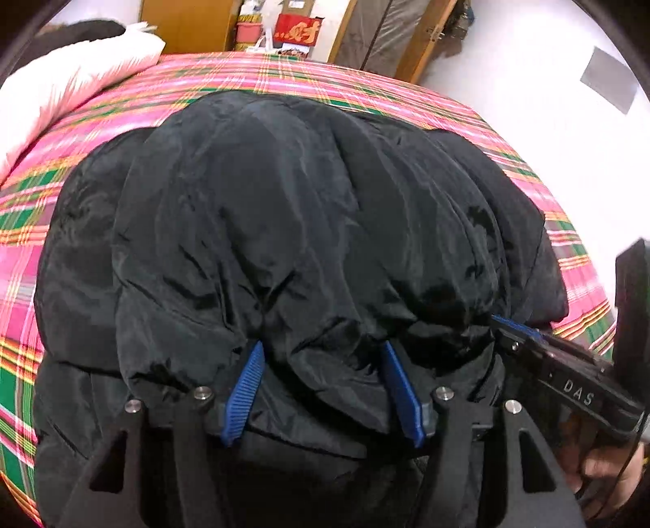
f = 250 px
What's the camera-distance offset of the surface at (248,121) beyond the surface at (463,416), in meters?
0.045
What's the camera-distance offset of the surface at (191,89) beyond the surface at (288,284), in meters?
0.240
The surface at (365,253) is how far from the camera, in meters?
0.114
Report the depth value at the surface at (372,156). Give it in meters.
0.119
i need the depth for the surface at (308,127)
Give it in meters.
0.122
